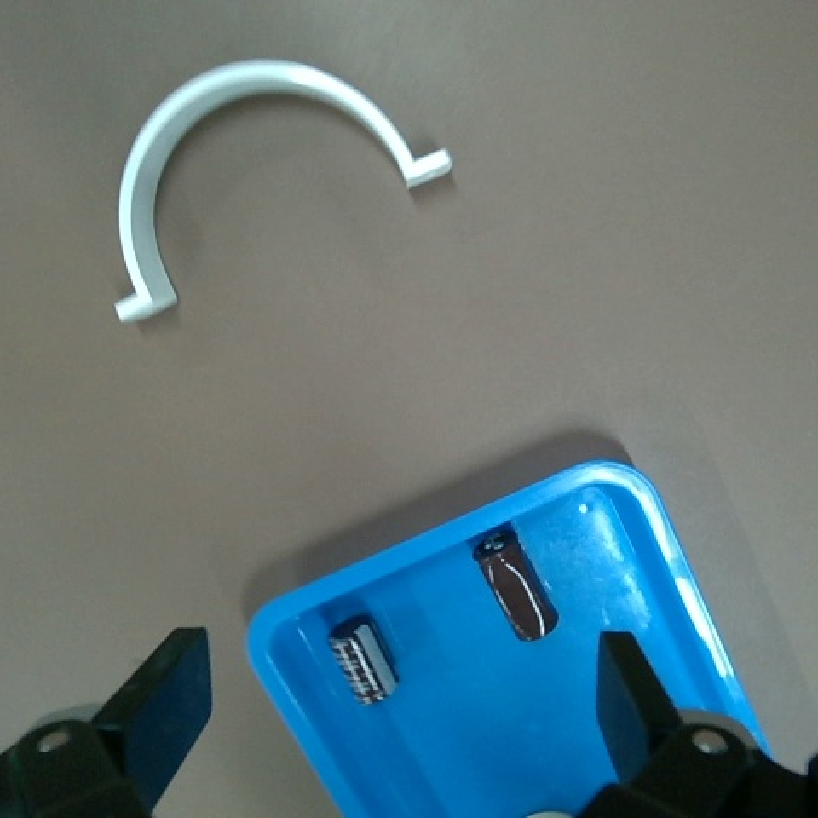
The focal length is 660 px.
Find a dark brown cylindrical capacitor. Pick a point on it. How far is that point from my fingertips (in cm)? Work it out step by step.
Where the fingertips would meet: pixel (403, 666), depth ≈ 16.4 cm
Dark brown cylindrical capacitor: pixel (505, 566), depth ≈ 38.4 cm
Ahead = object depth − fingertip depth = 38.4 − 16.4 = 22.0 cm
Right of the fingertips ≈ 4.5 cm
Down from the fingertips ≈ 2.5 cm
Straight-line distance = √(ahead² + right² + down²) = √(22.0² + 4.5² + 2.5²) = 22.6 cm
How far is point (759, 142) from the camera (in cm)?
35.8
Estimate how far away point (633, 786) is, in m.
0.09
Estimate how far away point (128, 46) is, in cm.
35.3
